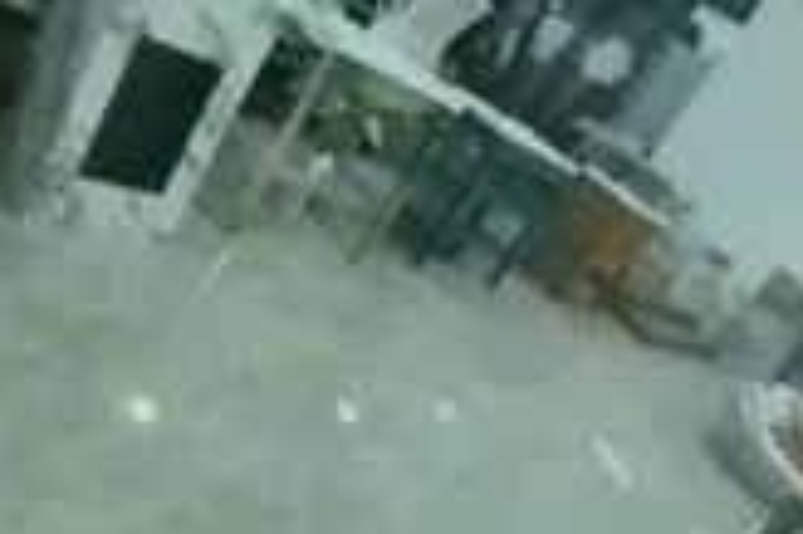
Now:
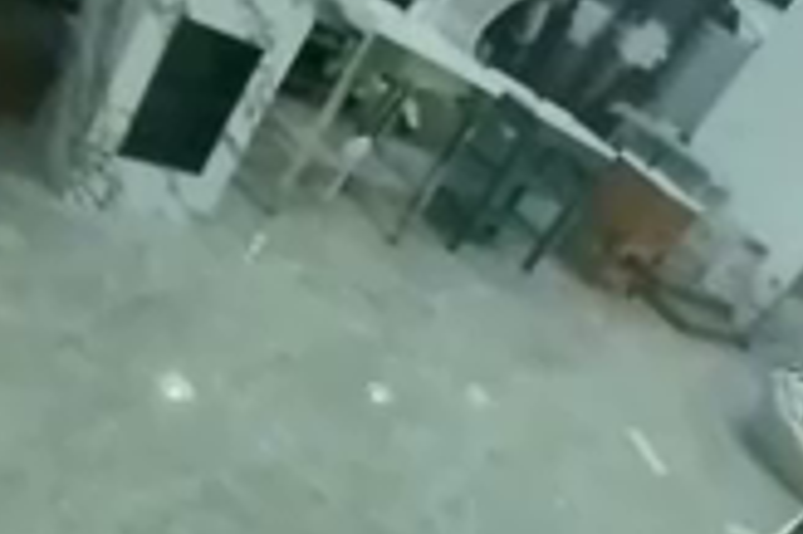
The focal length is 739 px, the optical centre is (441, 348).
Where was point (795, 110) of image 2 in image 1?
[756, 123]
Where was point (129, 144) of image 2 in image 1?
[89, 165]
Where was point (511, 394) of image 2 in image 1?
[476, 409]
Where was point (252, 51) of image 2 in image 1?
[212, 70]
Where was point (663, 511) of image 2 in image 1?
[629, 522]
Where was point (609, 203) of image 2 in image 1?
[573, 217]
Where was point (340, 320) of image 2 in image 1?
[303, 339]
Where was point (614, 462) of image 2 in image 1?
[580, 476]
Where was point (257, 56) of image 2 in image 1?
[217, 75]
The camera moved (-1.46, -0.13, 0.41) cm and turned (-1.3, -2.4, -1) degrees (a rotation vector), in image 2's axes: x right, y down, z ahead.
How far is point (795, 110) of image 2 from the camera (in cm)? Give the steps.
In image 1: (756, 123)
Lens distortion: too large to triangulate
Depth by eye ≈ 531.1 cm
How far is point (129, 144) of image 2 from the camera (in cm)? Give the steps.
In image 1: (89, 165)
Lens distortion: too large to triangulate
Depth by eye ≈ 187.3 cm
